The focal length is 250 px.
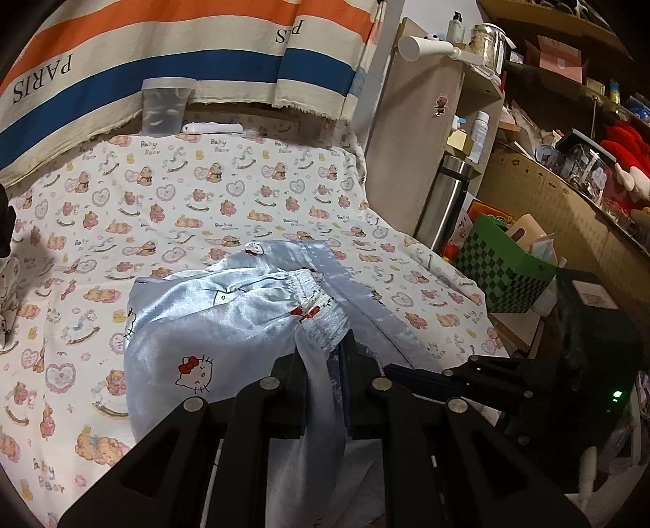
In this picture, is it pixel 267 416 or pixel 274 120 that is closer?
pixel 267 416

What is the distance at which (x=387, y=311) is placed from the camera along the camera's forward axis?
0.918 ft

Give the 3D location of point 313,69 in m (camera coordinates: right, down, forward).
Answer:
(-0.018, -0.349, 0.327)

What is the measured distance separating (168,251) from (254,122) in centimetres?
38.4

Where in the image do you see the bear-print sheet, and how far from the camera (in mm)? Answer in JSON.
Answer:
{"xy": [228, 195], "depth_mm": 418}

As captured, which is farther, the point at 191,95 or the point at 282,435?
the point at 191,95

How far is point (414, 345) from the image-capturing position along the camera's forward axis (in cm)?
24.7

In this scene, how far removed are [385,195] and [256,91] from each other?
1.185 feet

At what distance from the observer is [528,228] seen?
0.31m

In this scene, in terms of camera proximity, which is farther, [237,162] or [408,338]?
[237,162]

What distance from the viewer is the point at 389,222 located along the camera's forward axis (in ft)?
1.76

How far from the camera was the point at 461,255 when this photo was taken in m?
0.44

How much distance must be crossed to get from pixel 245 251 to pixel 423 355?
0.24 m

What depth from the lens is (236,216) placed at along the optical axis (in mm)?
418

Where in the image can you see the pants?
(228, 325)

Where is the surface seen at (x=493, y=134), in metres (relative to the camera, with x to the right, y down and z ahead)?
(0.461, -0.372, 0.485)

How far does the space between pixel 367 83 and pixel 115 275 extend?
64.9 cm

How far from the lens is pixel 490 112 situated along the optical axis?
0.47 metres

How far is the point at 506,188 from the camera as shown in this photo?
0.55m
